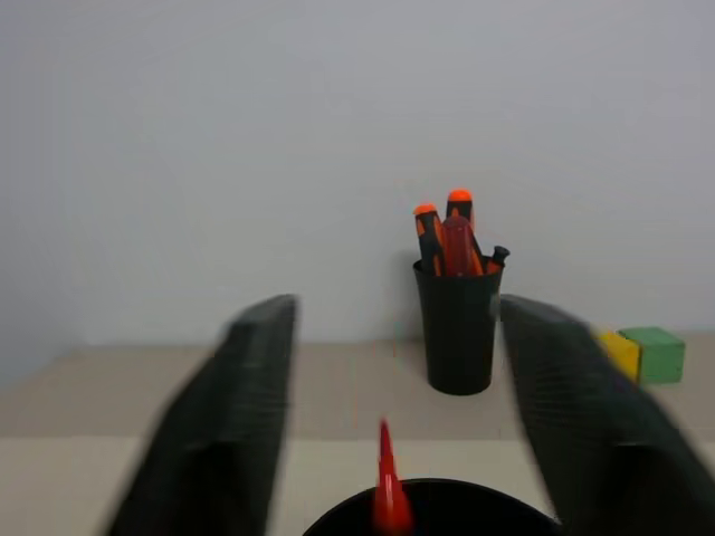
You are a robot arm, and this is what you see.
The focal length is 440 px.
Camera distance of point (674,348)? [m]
About 0.41 m

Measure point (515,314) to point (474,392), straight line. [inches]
About 13 in

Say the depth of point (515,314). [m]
About 0.09 m

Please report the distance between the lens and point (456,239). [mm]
About 385 mm

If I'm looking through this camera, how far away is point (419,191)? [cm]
About 49 cm

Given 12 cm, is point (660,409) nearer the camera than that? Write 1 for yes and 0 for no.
1

